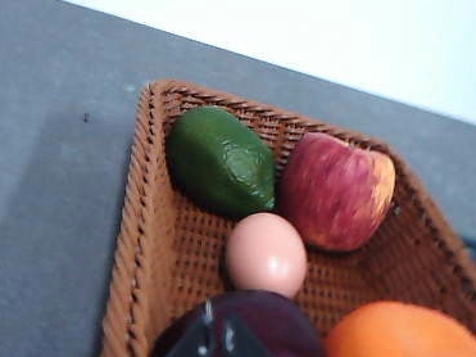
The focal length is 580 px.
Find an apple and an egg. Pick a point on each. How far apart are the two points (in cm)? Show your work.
Apple: at (336, 188), depth ≈ 34.7 cm
Egg: at (264, 247), depth ≈ 30.3 cm
Difference in the image plane ≈ 5.6 cm
Depth difference = 34.7 - 30.3 = 4.4 cm
Distance = √(difference in the image plane² + depth difference²) = √(5.6² + 4.4²) = 7.1 cm
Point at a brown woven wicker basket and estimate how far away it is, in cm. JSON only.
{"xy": [416, 260], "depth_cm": 35.2}
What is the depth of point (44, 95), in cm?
46.7
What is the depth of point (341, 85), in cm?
76.7
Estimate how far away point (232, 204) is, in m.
0.362
